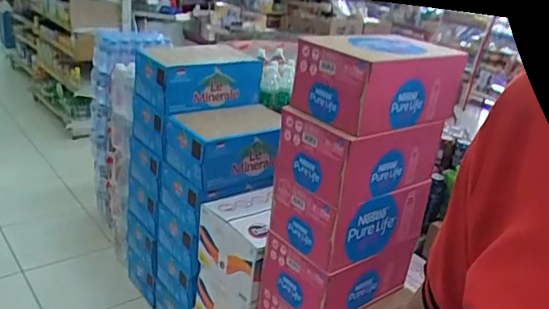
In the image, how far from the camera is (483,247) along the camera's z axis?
32.3 cm

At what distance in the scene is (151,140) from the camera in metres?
2.06

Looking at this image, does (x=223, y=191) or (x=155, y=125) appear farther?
(x=155, y=125)

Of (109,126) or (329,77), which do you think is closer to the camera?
(329,77)

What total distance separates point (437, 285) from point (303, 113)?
92.4 cm

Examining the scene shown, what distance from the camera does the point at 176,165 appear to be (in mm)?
1845

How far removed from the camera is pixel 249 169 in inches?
72.65

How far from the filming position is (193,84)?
6.535 ft

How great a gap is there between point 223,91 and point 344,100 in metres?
0.92

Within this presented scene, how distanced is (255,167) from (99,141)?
133.8 cm

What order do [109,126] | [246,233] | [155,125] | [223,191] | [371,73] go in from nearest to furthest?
[371,73] → [246,233] → [223,191] → [155,125] → [109,126]

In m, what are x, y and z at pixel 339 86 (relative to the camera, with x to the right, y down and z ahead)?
(0.155, -0.163, 1.226)

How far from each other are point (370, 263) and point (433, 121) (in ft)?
1.40

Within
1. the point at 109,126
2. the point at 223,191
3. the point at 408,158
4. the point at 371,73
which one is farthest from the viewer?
the point at 109,126

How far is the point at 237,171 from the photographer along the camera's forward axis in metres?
1.82

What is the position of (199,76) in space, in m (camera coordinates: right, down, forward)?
(-0.292, -0.305, 2.006)

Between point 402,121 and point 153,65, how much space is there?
3.252 feet

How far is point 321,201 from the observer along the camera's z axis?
1.29m

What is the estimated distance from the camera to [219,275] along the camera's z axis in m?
1.70

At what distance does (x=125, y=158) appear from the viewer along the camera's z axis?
2321mm

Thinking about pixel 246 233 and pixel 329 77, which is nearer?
pixel 329 77

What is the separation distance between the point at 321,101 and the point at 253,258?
554mm

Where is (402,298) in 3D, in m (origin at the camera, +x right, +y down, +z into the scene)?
(0.391, 0.438, 1.568)
